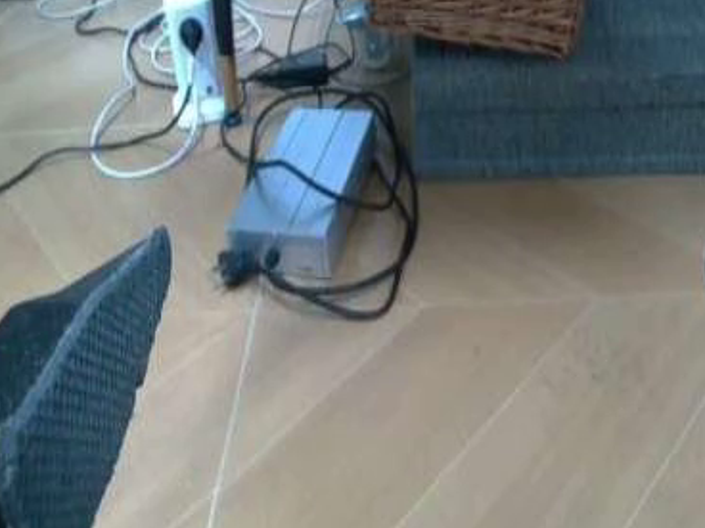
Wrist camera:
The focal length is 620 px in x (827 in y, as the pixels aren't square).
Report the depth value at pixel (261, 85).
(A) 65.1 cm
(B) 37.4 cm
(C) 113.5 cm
C
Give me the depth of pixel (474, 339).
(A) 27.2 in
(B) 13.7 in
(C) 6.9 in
A
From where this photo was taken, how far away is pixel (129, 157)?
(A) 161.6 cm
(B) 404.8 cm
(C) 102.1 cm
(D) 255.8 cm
C
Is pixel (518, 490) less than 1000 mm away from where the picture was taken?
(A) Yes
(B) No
A
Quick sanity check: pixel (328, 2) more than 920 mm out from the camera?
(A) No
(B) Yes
B
